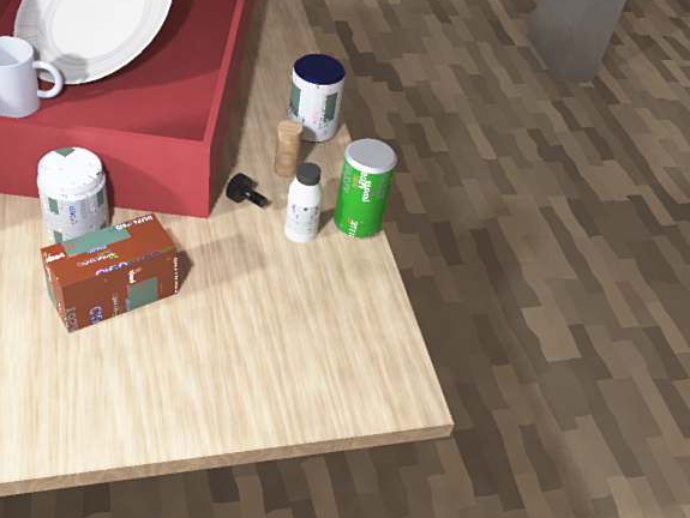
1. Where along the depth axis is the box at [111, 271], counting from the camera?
From the lens, the box at [111, 271] is about 92.2 centimetres away.
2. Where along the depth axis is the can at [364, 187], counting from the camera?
From the lens, the can at [364, 187] is about 105.3 centimetres away.
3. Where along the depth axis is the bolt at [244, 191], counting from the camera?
From the lens, the bolt at [244, 191] is about 111.9 centimetres away.
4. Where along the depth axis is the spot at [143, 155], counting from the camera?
From the lens, the spot at [143, 155] is about 103.5 centimetres away.
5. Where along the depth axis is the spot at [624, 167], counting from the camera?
From the lens, the spot at [624, 167] is about 263.3 centimetres away.
